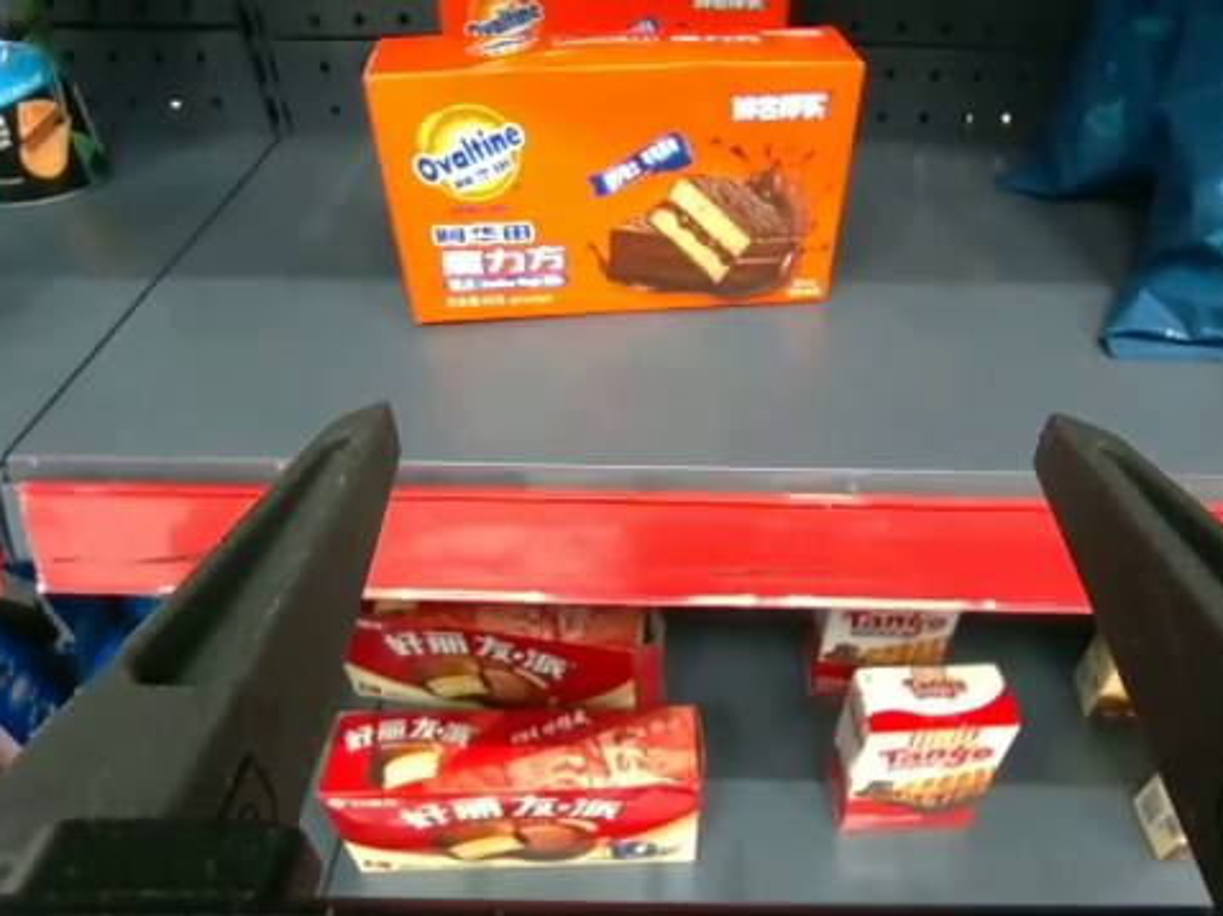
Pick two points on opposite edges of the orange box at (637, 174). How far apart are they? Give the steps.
Real size ≈ 18.1 cm
Edge pixels: (384, 181), (847, 169)
Size in pixels = sqrt((847 - 384)^2 + (181 - 169)^2) = 463 px
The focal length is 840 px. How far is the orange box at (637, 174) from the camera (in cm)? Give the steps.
Distance from the camera = focal length * real size / size in pixels = 840 * 18.1 / 463 = 32.8 cm
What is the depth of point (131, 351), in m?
0.336
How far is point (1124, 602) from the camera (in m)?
0.100
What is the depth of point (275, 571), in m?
0.088
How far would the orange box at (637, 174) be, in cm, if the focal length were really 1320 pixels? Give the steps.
Distance from the camera = focal length * real size / size in pixels = 1320 * 18.1 / 463 = 51.6 cm
